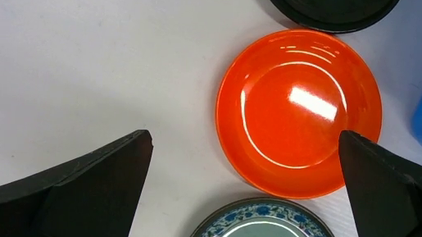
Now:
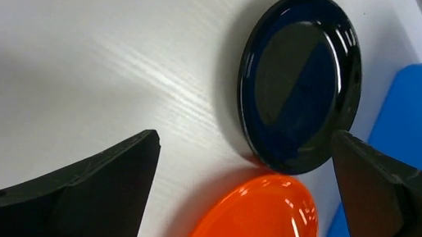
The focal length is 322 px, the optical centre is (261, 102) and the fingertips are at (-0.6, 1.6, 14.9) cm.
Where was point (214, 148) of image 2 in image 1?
[250, 14]
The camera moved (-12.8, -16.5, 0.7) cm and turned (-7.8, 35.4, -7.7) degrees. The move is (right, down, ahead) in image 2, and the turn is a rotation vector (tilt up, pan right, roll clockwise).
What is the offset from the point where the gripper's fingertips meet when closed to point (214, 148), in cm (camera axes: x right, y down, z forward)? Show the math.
Match in image 1: (250, 14)
Lens distortion: small
With the camera's turn undone = (250, 14) rotated by (7.8, -35.4, 7.7) degrees = (29, -83)
Disparity in y = -83 - 148 = -231 px
Pixels from centre = -83 - 102 = -185 px
Depth = (focal length × move down - pixels from centre × move ahead) / disparity = (322 × (-16.5) - (-185) × 0.7) / (-231) = (-5313 - (-129.5)) / (-231) = -5183.5 / (-231) = 22.4 cm
Right of the camera = (x - centre x) × depth / focal length = (214 - 261) × 22.4 / 322 = -3.3 cm
Down from the camera = (y - centre y) × depth / focal length = (148 - 102) × 22.4 / 322 = 3.2 cm
Offset = (right, down, depth) - fingertips = (-3.3, 3.2, 22.4) - (-0.6, 1.6, 14.9) = (-2.7, 1.6, 7.5) cm
Would the fingertips close on that exact spot? no
